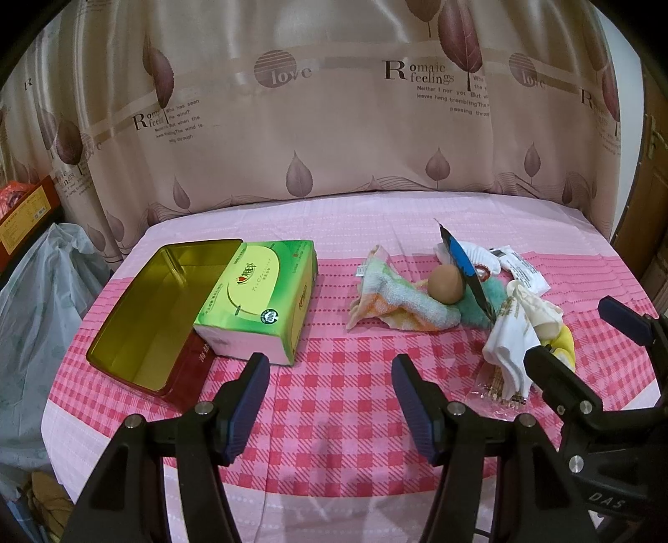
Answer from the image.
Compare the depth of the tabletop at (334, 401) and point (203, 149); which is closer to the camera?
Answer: the tabletop at (334, 401)
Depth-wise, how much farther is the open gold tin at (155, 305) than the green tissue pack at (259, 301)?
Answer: ~11.0 centimeters
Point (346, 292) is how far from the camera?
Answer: ~31.6 centimeters
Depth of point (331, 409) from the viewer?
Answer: ~21.4 centimeters
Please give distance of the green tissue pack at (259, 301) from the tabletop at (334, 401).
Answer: ~11.5 centimeters
